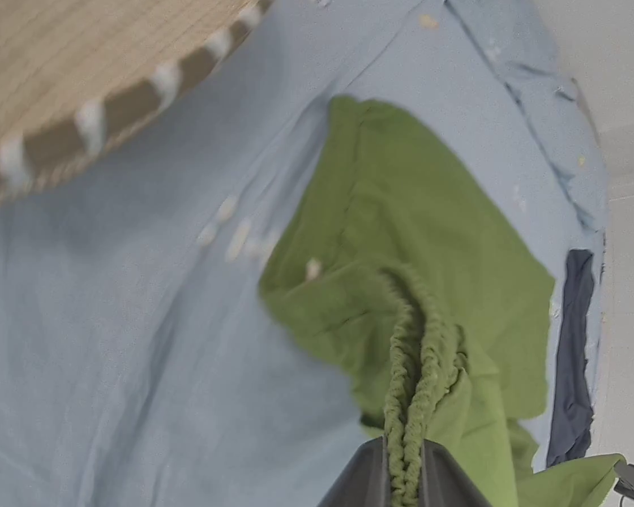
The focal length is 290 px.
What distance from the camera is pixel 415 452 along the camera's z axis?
0.069m

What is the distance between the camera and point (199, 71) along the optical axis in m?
0.113

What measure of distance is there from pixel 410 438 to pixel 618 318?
3.684ft

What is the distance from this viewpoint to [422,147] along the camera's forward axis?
25.6 centimetres

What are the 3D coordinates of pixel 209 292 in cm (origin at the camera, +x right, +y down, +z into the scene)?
(-6.3, 2.1, 17.2)

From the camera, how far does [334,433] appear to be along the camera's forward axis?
0.638ft

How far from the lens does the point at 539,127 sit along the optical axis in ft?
1.556

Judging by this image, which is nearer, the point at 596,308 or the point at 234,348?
the point at 234,348

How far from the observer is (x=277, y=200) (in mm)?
200

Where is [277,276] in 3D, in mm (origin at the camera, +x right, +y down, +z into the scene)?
(-24, 13, 177)

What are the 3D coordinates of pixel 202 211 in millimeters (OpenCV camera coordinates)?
(-68, -25, 176)

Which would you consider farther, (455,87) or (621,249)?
(621,249)

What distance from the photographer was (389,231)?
0.684ft

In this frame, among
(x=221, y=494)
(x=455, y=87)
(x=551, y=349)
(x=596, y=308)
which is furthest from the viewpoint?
(x=596, y=308)

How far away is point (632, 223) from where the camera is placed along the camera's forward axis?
2.364 feet

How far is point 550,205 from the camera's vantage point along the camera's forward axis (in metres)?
0.482

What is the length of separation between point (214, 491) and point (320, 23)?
0.370 meters

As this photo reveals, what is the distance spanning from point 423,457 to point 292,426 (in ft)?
0.449

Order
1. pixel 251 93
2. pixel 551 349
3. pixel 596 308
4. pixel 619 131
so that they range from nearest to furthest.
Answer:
pixel 251 93
pixel 551 349
pixel 596 308
pixel 619 131

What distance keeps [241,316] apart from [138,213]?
0.083 metres

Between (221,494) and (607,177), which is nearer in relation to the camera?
(221,494)

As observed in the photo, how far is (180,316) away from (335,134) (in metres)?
0.152

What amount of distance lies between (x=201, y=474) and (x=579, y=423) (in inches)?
28.13
